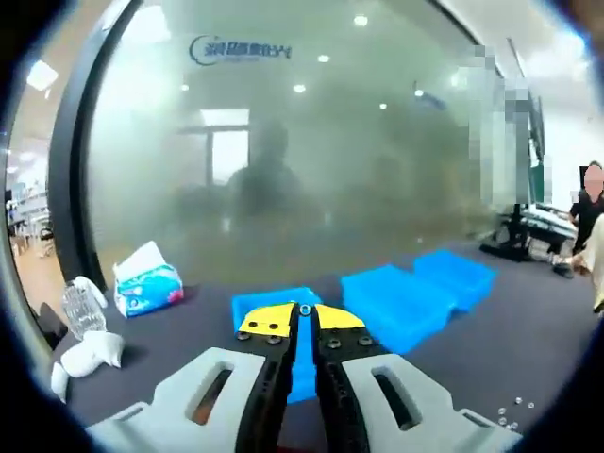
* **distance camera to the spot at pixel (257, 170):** 0.380 m
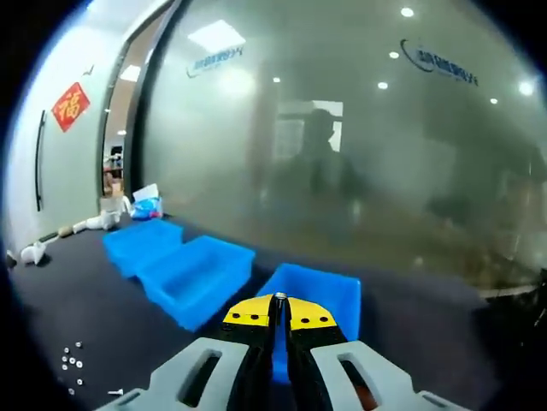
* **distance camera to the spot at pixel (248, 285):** 0.282 m
